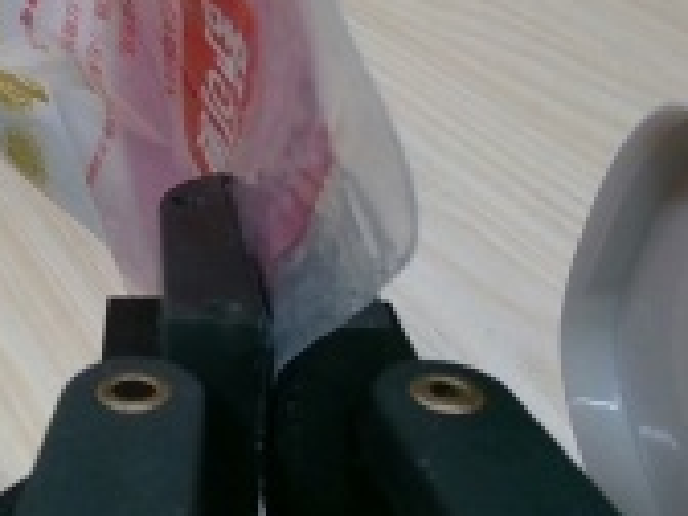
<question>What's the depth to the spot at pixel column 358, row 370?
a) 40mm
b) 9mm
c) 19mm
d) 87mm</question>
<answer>d)</answer>
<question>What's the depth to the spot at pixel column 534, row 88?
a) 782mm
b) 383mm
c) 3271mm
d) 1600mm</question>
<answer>b)</answer>
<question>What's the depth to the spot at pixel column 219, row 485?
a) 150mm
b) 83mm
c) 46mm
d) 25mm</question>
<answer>b)</answer>
